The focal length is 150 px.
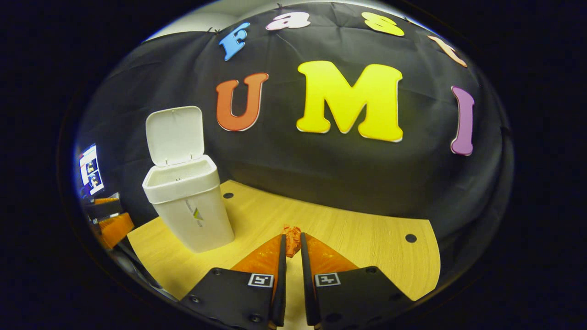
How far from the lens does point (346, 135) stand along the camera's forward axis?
0.464 meters

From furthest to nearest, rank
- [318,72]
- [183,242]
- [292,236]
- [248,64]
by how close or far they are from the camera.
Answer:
[248,64]
[318,72]
[183,242]
[292,236]

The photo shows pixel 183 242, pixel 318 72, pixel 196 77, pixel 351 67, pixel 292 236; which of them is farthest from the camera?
pixel 196 77

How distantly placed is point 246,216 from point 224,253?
22.2cm

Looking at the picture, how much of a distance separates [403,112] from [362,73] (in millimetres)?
205

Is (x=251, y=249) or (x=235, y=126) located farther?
(x=235, y=126)

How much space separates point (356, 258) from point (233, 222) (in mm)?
480

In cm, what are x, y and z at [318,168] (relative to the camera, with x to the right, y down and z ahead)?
(9.4, -0.4, 55.9)

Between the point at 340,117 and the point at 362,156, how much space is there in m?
0.169

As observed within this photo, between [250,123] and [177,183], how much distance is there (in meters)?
0.448

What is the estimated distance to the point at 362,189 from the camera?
527 millimetres

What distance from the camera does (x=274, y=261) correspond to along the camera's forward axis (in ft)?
0.290

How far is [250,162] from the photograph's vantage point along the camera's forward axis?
0.677 m

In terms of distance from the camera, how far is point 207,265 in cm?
30.0

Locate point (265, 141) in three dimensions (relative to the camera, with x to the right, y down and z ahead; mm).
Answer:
(-123, -134, 599)

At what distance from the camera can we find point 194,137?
418 millimetres

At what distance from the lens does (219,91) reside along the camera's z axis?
1.936ft

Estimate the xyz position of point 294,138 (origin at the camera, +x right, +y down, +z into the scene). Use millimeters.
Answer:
(1, -134, 545)

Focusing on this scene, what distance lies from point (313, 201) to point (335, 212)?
11.4 centimetres

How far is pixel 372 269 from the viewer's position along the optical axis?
6.1 centimetres

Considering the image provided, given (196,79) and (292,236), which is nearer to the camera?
(292,236)

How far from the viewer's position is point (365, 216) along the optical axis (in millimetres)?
571

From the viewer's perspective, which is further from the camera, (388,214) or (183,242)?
(388,214)
